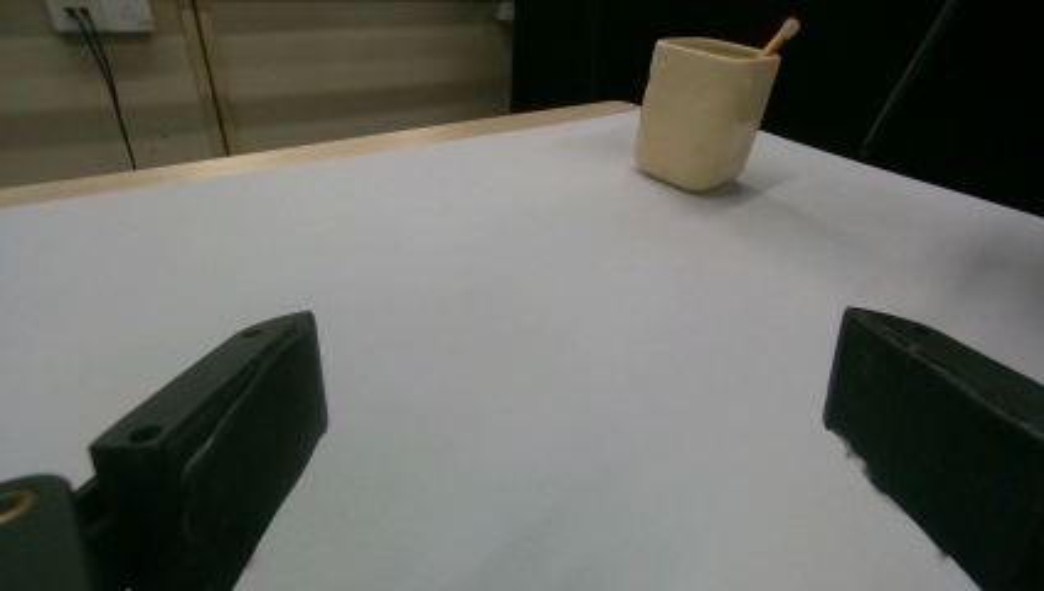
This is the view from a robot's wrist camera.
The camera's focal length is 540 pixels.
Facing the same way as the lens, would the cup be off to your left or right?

right

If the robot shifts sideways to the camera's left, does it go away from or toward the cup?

away from

